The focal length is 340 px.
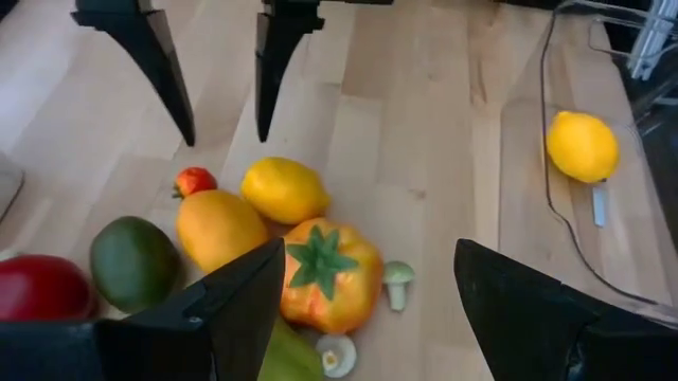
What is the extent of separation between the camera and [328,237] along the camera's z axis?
0.226 m

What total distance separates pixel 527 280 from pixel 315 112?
0.302 m

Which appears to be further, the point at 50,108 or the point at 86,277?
the point at 50,108

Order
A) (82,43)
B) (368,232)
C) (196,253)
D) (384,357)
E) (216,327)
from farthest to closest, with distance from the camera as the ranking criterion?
(82,43) → (368,232) → (384,357) → (196,253) → (216,327)

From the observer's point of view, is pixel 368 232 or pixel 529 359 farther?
pixel 368 232

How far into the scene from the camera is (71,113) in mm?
331

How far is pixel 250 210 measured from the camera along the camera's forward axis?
25.5cm

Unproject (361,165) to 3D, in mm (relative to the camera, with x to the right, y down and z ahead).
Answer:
(19, -27, 328)

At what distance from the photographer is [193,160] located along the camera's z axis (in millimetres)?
318

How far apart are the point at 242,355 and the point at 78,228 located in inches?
11.27

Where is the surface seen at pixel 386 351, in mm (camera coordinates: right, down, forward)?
(33, 119, 257)

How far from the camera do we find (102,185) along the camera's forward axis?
300 millimetres

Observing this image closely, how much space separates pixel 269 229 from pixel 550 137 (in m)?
0.275

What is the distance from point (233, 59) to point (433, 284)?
1.020ft

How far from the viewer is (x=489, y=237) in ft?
1.001

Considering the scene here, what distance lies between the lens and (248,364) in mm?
78

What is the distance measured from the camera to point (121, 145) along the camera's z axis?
319mm
